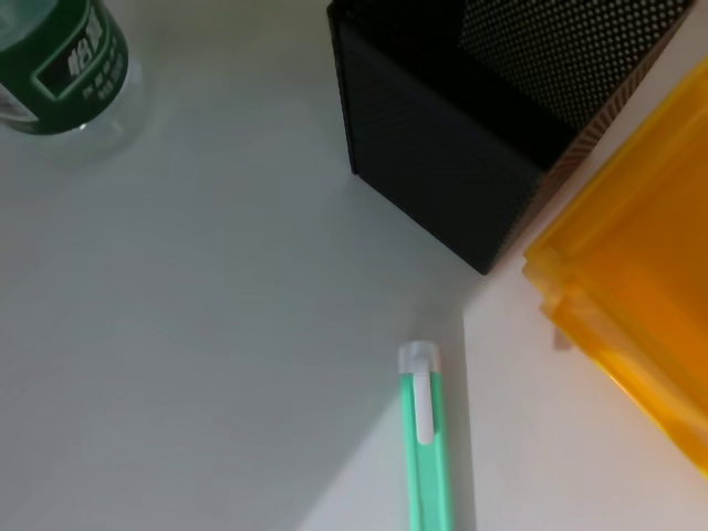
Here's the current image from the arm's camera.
distance point x=533, y=451 and point x=257, y=383
Give it in mm. Tell me briefly. -> 105 mm
How distant is point x=323, y=264 from point x=420, y=180 in mm? Tell me briefly. -> Estimated: 60 mm.
Q: distance between point x=485, y=356 and point x=612, y=209 in mm? Tell me briefly. -> Best guess: 71 mm.
Is point x=612, y=209 more remote from the camera than point x=323, y=264? -> no
Estimate the distance between the camera and point x=485, y=356. Give it in mm. Answer in a sentence. -> The depth is 255 mm.
If I'm looking through this camera, how far away is point x=533, y=451 in mm? Tell me briefly. -> Somewhere near 245 mm.
